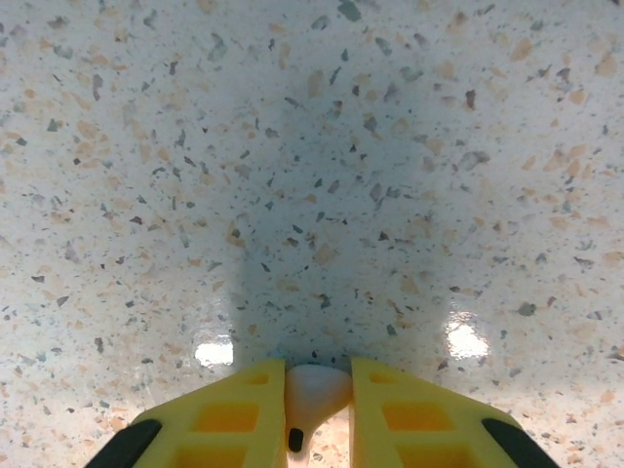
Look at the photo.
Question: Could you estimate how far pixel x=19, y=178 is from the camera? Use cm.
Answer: 9 centimeters.

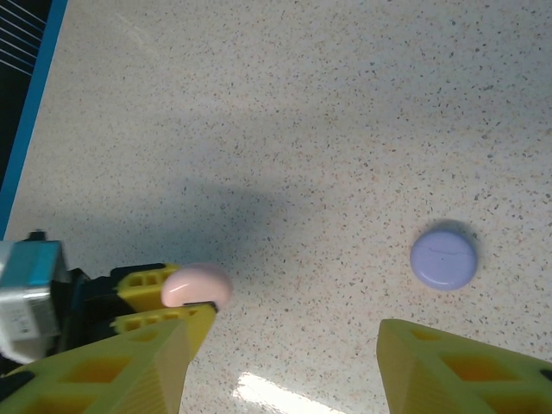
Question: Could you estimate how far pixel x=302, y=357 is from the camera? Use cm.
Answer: 32 centimeters.

